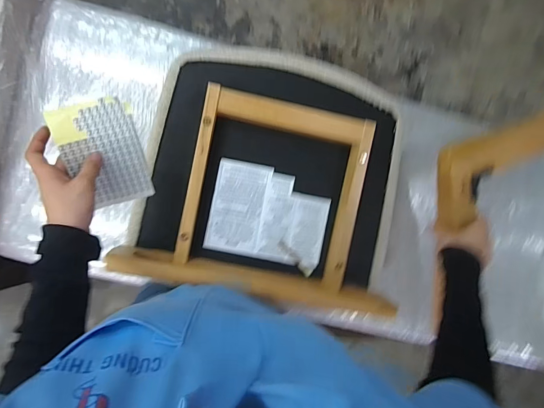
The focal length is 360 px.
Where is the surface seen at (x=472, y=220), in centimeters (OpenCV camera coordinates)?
(35.7, 3.1, 65.1)

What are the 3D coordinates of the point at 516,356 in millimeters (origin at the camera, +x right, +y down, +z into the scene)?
(606, 379, 895)

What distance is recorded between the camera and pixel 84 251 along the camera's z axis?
42.0 centimetres

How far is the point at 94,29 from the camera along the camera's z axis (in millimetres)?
717

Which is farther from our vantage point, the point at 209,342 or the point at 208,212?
the point at 208,212

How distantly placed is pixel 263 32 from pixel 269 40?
0.133ft

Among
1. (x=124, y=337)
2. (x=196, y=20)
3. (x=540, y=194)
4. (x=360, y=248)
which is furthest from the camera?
(x=196, y=20)

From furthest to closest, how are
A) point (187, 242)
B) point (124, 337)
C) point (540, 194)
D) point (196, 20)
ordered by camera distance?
point (196, 20) → point (540, 194) → point (187, 242) → point (124, 337)

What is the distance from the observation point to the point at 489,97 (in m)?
1.631

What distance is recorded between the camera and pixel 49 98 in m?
0.696

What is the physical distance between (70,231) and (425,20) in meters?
1.708

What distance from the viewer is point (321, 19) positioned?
1557 millimetres

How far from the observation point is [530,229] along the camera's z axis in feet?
2.823

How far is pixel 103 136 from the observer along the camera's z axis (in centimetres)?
45.4

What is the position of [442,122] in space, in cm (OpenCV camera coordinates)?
(35.7, -17.1, 77.3)

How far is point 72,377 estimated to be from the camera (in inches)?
8.70

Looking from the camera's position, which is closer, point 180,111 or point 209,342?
point 209,342

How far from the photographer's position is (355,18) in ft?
5.079

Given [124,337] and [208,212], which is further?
[208,212]

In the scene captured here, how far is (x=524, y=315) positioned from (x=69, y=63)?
3.780 ft

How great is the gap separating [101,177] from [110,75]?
0.335 metres

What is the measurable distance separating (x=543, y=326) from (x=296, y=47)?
4.159ft

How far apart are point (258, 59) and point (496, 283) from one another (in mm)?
775
